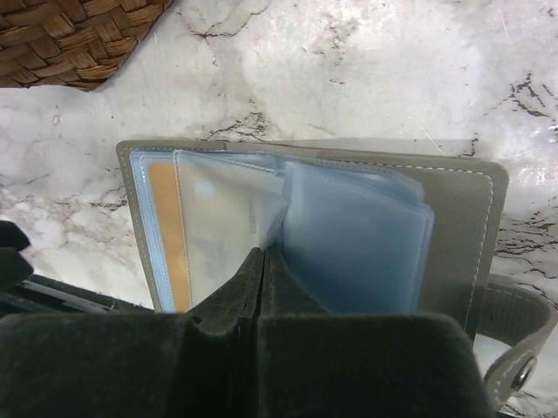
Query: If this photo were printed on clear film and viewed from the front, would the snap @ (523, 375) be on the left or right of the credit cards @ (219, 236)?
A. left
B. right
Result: B. right
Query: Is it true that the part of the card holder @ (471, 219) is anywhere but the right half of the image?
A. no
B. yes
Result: A. no
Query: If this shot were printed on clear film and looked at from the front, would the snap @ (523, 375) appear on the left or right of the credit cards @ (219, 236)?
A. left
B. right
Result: B. right
